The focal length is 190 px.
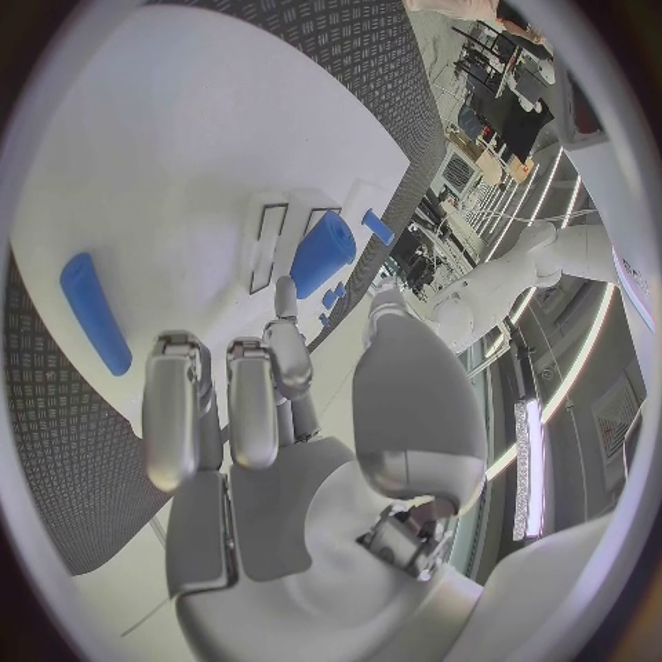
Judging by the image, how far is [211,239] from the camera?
8.8cm

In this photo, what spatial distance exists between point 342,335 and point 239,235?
118.1 cm

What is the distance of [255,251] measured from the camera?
0.110m

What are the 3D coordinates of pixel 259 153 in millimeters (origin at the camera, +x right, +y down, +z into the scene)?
(-34, -75, 78)

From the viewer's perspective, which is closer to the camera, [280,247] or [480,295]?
[280,247]

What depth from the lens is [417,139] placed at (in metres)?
0.203

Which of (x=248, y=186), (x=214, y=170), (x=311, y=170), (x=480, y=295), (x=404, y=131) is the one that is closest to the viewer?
(x=214, y=170)

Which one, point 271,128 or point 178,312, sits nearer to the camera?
point 271,128

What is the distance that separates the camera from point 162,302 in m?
0.082

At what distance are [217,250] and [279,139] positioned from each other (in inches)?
2.45

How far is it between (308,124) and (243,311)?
4.96 inches

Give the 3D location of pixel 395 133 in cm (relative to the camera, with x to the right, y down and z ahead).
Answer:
(7.8, -17.6, 15.4)

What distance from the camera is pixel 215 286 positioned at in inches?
4.40

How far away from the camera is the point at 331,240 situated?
4.65 inches

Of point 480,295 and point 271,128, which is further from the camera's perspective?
point 480,295

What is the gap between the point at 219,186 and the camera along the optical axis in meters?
0.073

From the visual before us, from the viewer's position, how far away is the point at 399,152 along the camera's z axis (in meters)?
0.190

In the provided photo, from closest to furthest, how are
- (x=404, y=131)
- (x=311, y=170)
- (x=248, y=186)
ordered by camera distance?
(x=248, y=186), (x=311, y=170), (x=404, y=131)

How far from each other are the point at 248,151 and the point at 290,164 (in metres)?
0.032

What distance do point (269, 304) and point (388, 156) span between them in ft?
0.636

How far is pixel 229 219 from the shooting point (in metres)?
0.091

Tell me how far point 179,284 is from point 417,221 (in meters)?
0.875

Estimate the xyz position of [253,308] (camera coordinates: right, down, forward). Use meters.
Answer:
(-0.067, -0.016, 0.165)
